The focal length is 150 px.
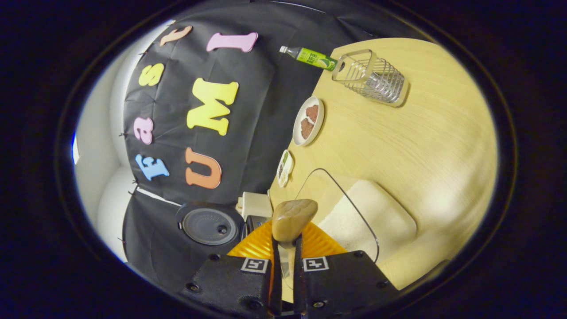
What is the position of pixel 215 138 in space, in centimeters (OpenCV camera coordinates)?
(-41.7, -16.9, 79.7)

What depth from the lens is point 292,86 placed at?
664mm

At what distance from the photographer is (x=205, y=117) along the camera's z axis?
0.727m

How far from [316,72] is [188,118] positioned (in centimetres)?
82.5

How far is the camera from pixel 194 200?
963mm

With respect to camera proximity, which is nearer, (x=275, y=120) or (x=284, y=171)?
(x=284, y=171)

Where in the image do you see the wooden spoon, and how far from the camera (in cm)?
(292, 215), 8.8 cm

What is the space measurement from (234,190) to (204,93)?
76.6cm

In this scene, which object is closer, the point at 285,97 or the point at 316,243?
the point at 316,243

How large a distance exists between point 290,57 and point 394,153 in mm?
727

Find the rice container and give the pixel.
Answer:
(354, 212)

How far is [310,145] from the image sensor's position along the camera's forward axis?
1.701 ft

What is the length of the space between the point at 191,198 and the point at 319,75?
1.337 metres

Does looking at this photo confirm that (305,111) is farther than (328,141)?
Yes

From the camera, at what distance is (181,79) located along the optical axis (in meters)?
0.543

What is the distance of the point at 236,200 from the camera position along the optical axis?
1001 mm

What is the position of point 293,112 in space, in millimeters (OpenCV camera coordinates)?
(57, -322, 754)

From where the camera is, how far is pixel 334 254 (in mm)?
63

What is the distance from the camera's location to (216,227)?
0.409 meters
